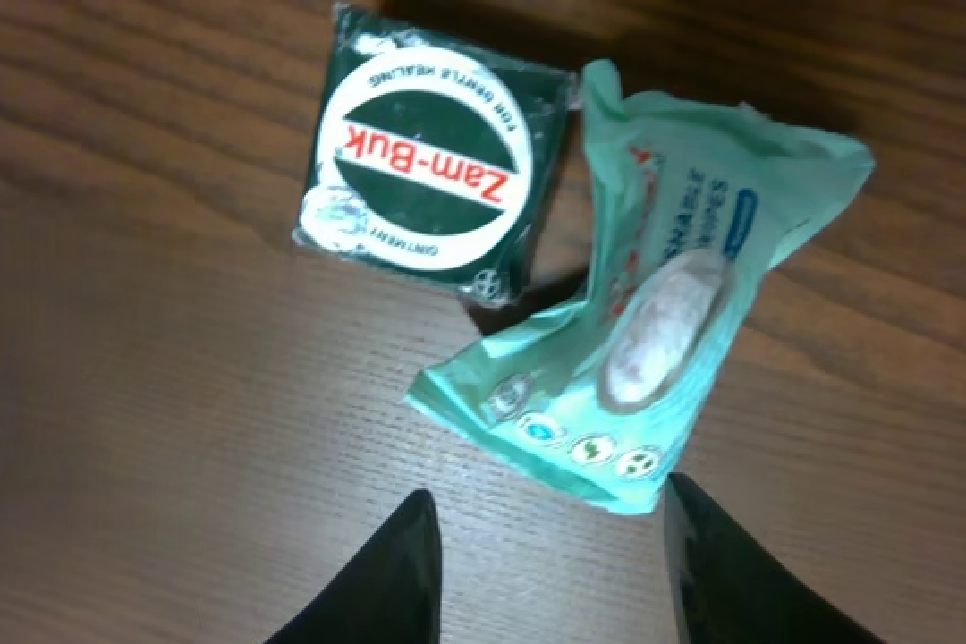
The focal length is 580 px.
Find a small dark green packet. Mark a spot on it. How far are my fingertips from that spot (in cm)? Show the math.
Where the fingertips would meet: pixel (532, 532), depth: about 9.5 cm
Small dark green packet: pixel (440, 124), depth: about 14.4 cm
Ahead = object depth - fingertip depth = 14.4 - 9.5 = 4.9 cm
Right of the fingertips: about -2.3 cm
Down from the fingertips: about -8.3 cm
Total distance = sqrt(ahead^2 + right^2 + down^2) = sqrt(4.9^2 + (-2.3)^2 + (-8.3)^2) = 9.9 cm
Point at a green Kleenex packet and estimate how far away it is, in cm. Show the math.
Position in the image: (576, 392)
Edge pixels: (533, 476), (734, 107)
Size in pixels = sqrt((734 - 533)^2 + (476 - 107)^2) = 420 px
Actual size: about 10.9 cm
Depth = focal length * actual size / size in pixels = 580 * 10.9 / 420 = 15.1 cm
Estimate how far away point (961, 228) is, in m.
0.162
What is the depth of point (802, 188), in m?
0.137
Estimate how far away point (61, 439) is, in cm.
20.8
